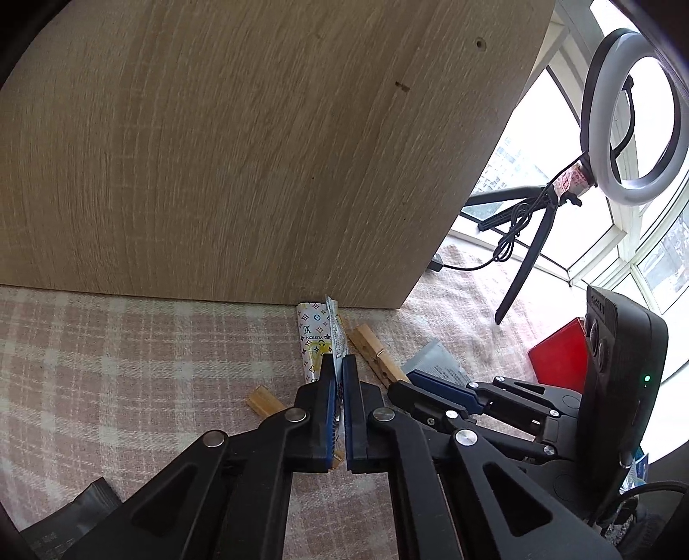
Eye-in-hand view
**Question:** Tell which is farther away: the red container at (560, 356) or the small patterned wrapper at (312, 331).
**Answer:** That's the red container.

**Question:** In terms of depth, which comes first from the camera: pixel (353, 517) or pixel (359, 366)?
**Answer:** Going with pixel (353, 517).

**Question:** How far apart are the red container at (560, 356) and the small patterned wrapper at (312, 331) in real space, point to point?
**Answer:** roughly 308 millimeters

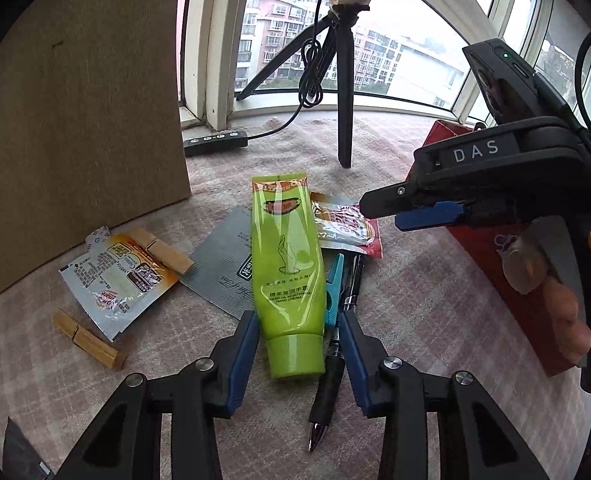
**Question:** Tell which is farther away: the grey foil packet at (220, 273) or the black pen at (329, 384).
**Answer:** That's the grey foil packet.

**Question:** In terms of depth, which comes first from the camera: the pinkish checked cloth at (403, 292) or the torn creamer sachet at (117, 277)?
**Answer:** Going with the torn creamer sachet.

**Question:** How far apart are pixel (255, 339) and the tripod at (342, 98) in real space, point to point?
**Answer:** roughly 236 millimeters

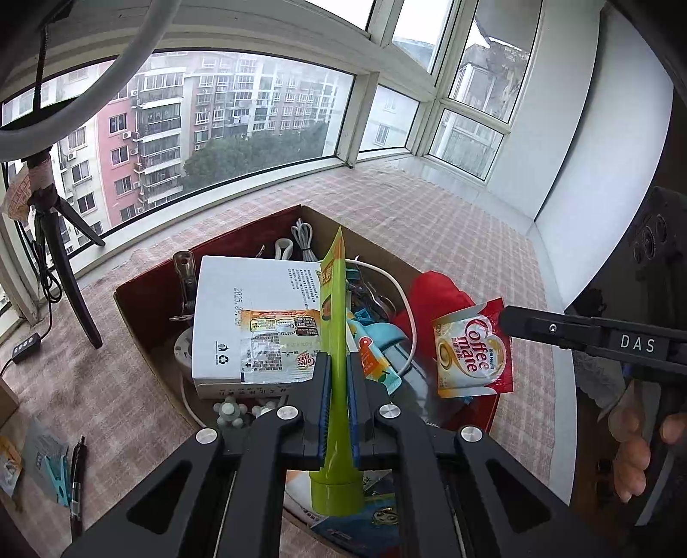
**Question:** Tell which is farther away: the flat lime-green plastic tube at (337, 344) or the pink checked cloth at (430, 215).
**Answer:** That's the pink checked cloth.

**Question:** In terms of depth, which comes first from the camera: pixel (123, 379) or pixel (398, 146)?
**Answer:** Going with pixel (123, 379).

**Question:** How far apart are the white carton at (241, 301) and the flat lime-green plastic tube at (337, 344) in real space, point to point?
**Answer:** roughly 104 millimeters

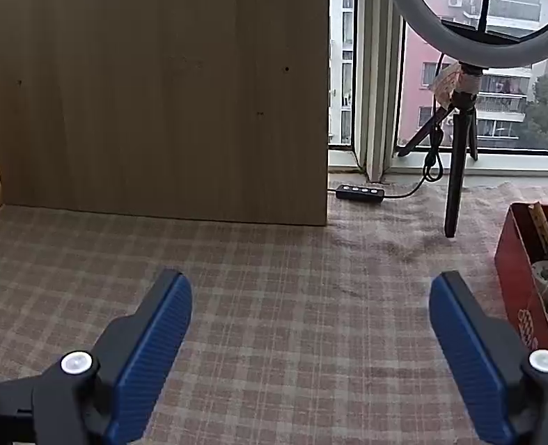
**Question:** Tell which is farther away: the tripod at (455, 150) or the red cardboard box at (521, 313).
**Answer:** That's the tripod.

**Question:** In terms of depth, which comes first from the camera: pixel (108, 186) or the tall wooden board at (162, 76)?
**Answer:** Going with the tall wooden board at (162, 76).

**Question:** How far apart are the tripod at (455, 150) and the tall wooden board at (162, 76) in real space, point to point?
**Answer:** roughly 385 millimeters

